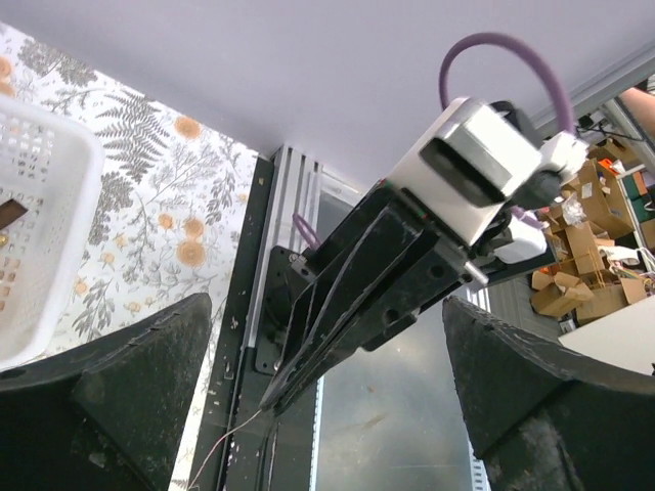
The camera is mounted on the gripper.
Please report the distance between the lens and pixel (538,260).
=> about 20.3 in
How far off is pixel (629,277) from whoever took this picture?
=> about 110.5 in
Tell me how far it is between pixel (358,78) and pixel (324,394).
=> about 19.1 in
